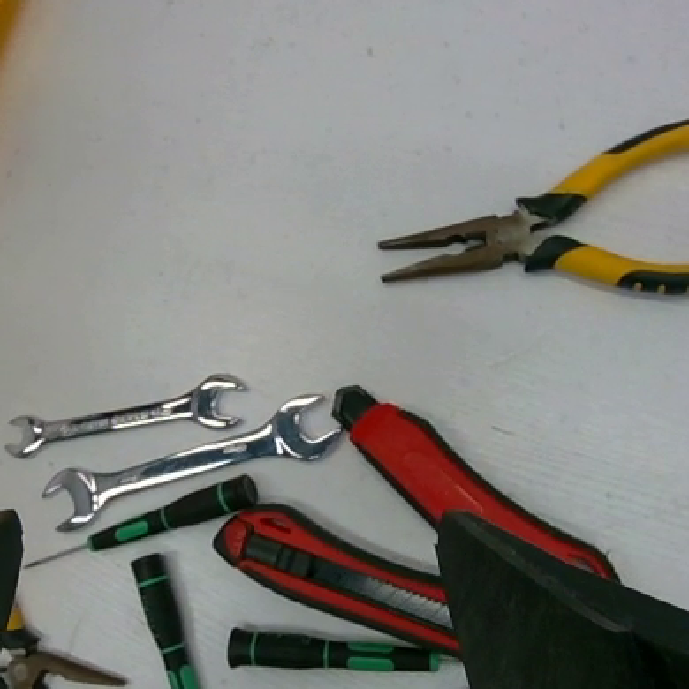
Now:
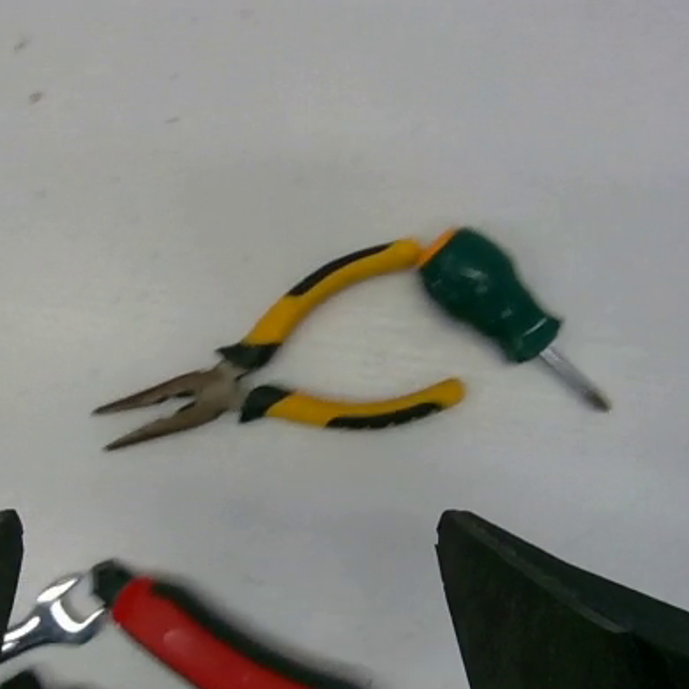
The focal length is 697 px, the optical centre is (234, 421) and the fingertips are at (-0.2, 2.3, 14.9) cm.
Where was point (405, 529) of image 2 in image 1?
[682, 399]
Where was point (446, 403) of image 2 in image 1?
out of view
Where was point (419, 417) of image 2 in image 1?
out of view
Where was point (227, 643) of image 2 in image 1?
[468, 477]
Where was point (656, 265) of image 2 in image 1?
out of view
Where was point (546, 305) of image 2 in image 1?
out of view
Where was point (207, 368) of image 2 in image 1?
[505, 213]
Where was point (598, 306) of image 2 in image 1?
out of view
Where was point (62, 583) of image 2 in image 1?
[305, 398]
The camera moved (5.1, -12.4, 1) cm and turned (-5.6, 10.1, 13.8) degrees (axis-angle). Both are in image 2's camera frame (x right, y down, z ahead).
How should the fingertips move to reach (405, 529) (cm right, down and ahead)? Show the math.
Same point in image 1: (682, 399)
Lens distortion: small
Without the rotation = (682, 399) rotated by (5.6, -10.1, -13.8) degrees = (506, 251)
Shift in y = 251 − 529 = -278 px
Pixels from centre = 251 − 421 = -170 px
Depth = (focal length × move down − pixels from centre × move ahead) ÷ shift = (697 × (-12.4) − (-170) × 1) ÷ (-278) = (-8642.8 − (-170)) ÷ (-278) = -8472.8 ÷ (-278) = 30.5 cm
Right of the camera = (x − centre x) × depth ÷ focal length = (405 − 234) × 30.5 ÷ 697 = 7.5 cm
Down from the camera = (y − centre y) × depth ÷ focal length = (529 − 421) × 30.5 ÷ 697 = 4.7 cm
From the fingertips = (right, down, depth) − fingertips = (7.5, 4.7, 30.5) − (-0.2, 2.3, 14.9) = (7.7, 2.4, 15.6) cm
Between the fingers? no
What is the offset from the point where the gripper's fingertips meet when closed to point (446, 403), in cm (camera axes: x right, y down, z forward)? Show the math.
Same point in image 1: out of view, so can't triangulate
Estimated depth ≈ 28.9 cm
Right of the camera = (x − centre x) × depth ÷ focal length = (446 − 234) × 28.9 ÷ 697 = 8.8 cm
Down from the camera = (y − centre y) × depth ÷ focal length = (403 − 421) × 28.9 ÷ 697 = -0.7 cm
From the fingertips = (right, down, depth) − fingertips = (8.8, -0.7, 28.9) − (-0.2, 2.3, 14.9) = (9.0, -3.0, 14.0) cm
Between the fingers? no
